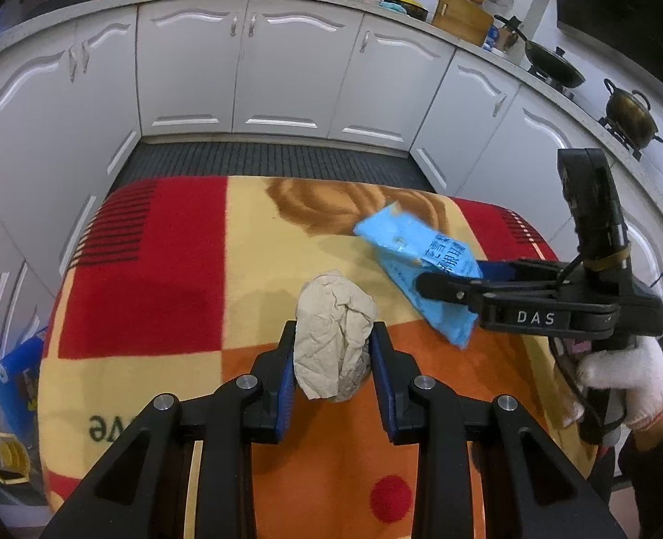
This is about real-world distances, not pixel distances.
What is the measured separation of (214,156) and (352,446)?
1.219 meters

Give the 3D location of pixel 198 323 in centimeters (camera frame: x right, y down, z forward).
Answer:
(-8.6, 3.5, 16.4)

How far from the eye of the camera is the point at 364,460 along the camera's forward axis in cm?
13.7

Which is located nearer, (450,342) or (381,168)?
(450,342)

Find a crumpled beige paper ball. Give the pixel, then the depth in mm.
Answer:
[334,330], 102 mm

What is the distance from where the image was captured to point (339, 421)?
0.149 meters

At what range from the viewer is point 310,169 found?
1168 millimetres

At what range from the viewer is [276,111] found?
3.585ft

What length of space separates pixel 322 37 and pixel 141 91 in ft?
2.621

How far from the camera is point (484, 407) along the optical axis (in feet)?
0.217

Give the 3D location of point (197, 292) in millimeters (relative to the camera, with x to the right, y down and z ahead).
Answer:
(-92, 16, 176)

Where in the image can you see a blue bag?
(12, 385)

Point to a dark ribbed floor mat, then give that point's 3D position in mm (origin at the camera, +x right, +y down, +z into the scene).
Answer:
(271, 161), at (-266, -474, 1140)

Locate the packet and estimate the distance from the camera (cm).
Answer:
(411, 249), 18.9 cm

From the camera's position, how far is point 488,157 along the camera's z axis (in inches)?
34.56

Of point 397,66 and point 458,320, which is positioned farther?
point 397,66

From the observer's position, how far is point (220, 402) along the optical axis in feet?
0.215

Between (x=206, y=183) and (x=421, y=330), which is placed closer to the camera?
(x=421, y=330)

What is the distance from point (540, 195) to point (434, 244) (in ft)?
2.603

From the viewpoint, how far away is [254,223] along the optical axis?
0.732 feet

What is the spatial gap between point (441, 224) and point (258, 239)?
0.191 m
